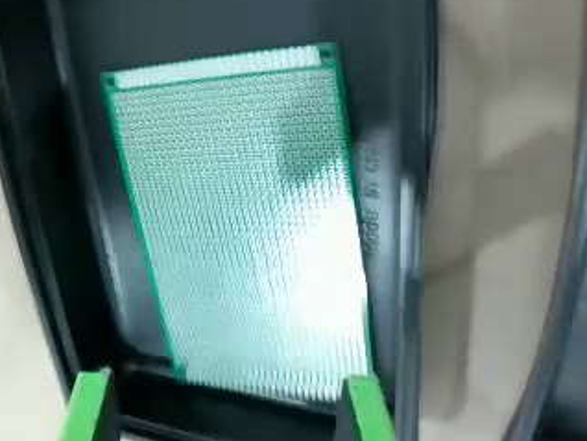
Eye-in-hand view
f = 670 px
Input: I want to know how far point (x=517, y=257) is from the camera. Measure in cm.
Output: Around 18.9 cm.
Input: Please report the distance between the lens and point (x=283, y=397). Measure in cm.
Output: Around 24.5 cm.
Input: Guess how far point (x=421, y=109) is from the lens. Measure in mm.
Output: Around 150 mm.
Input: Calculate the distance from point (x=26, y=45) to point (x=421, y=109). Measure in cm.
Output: Around 12.9 cm.
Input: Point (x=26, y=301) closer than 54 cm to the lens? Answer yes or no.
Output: Yes.
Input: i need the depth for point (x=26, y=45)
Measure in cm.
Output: Around 19.7 cm.
